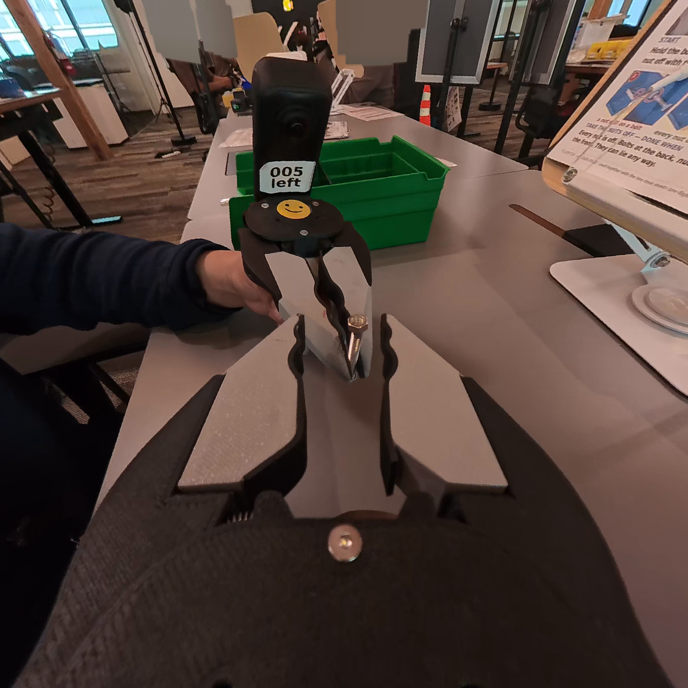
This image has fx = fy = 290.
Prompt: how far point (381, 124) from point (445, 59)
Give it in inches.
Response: 12.1 inches

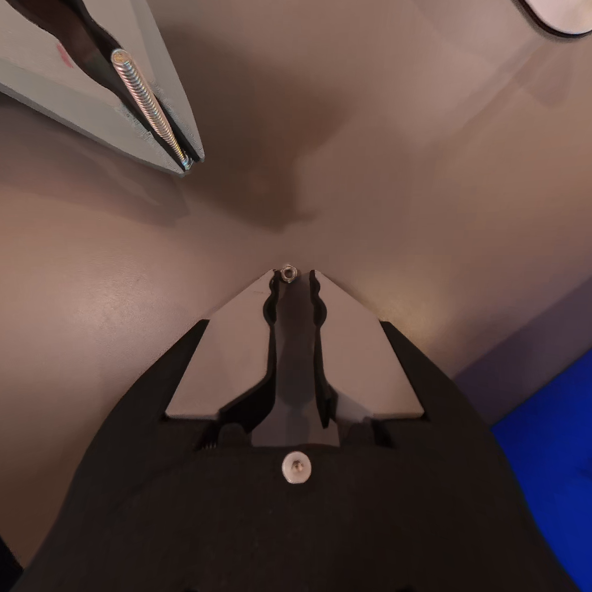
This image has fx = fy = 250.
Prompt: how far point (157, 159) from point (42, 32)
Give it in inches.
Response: 1.6 inches

